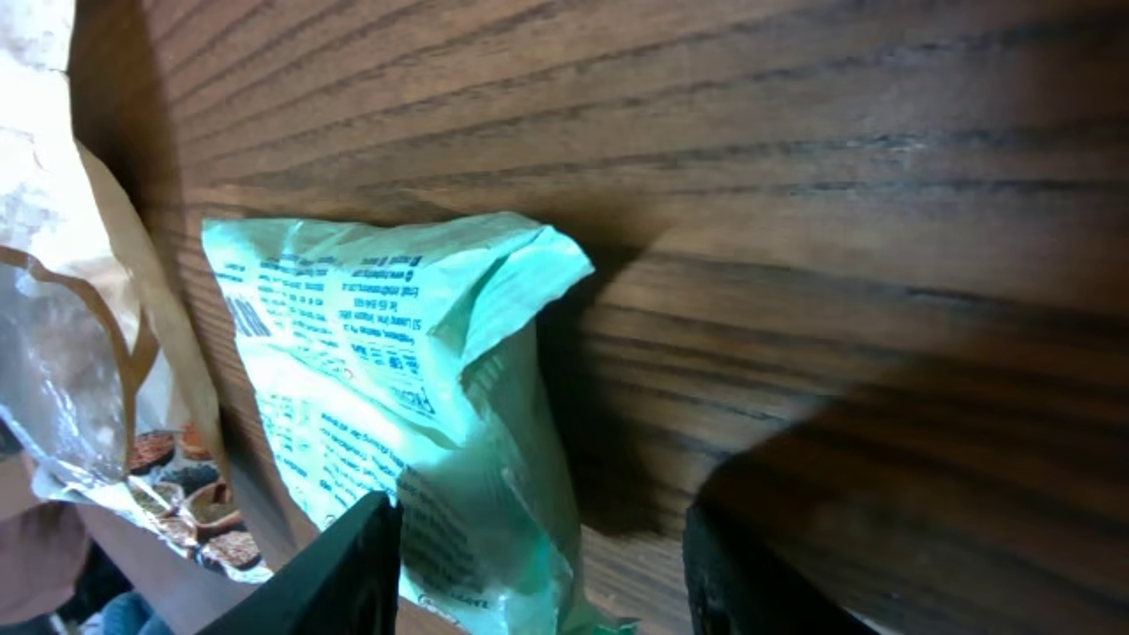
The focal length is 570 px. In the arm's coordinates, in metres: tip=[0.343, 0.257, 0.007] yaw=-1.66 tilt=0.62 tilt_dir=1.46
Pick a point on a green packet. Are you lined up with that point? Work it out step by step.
Green packet: pixel (381, 314)
Spot straight below the gripper: (558, 524)
Offset right in the picture: about -0.023 m
Offset up in the picture: about 0.036 m
Picture right, in the arm's axes = (cos(yaw), sin(yaw)) = (cos(-1.66), sin(-1.66)) = (-0.089, -0.996)
Picture up, in the arm's axes = (-sin(yaw), cos(yaw)) = (0.996, -0.089)
Move = offset right * picture right + offset up * picture up = -0.023 * (-0.089, -0.996) + 0.036 * (0.996, -0.089) = (0.038, 0.020) m
Target = tip + move = (0.343, 0.257) + (0.038, 0.020) = (0.381, 0.277) m
Length of the move = sqrt(0.038^2 + 0.020^2) = 0.043 m
Lined up (within 0.02 m)? 0.043 >= 0.02, so no
